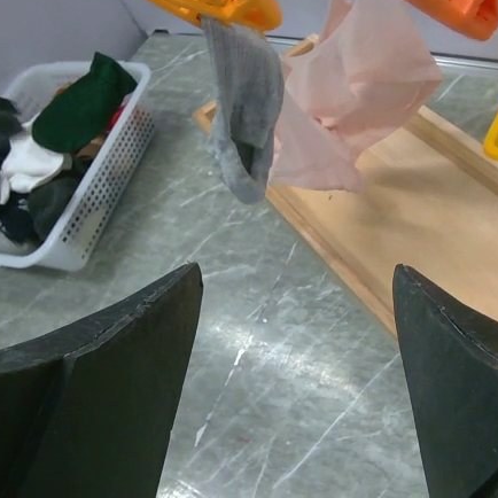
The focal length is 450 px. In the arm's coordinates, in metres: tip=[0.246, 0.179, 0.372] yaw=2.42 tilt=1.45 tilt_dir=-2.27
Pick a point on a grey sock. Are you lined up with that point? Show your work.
Grey sock: at (247, 64)
Spot straight below the gripper: (393, 433)
Gap right in the picture: about -0.034 m
Gap up in the picture: about 0.138 m
Picture right, in the arm's axes = (cos(yaw), sin(yaw)) = (cos(2.42), sin(2.42)) = (-0.751, 0.661)
Picture up, in the arm's axes = (-sin(yaw), cos(yaw)) = (-0.661, -0.751)
Move = gap right * picture right + gap up * picture up = -0.034 * (-0.751, 0.661) + 0.138 * (-0.661, -0.751) = (-0.066, -0.126) m
Goal = tip + move = (0.246, 0.179) + (-0.066, -0.126) = (0.180, 0.053) m
Length of the move = sqrt((-0.066)^2 + (-0.126)^2) = 0.142 m
Lined up (within 0.02 m)? 0.142 >= 0.02, so no
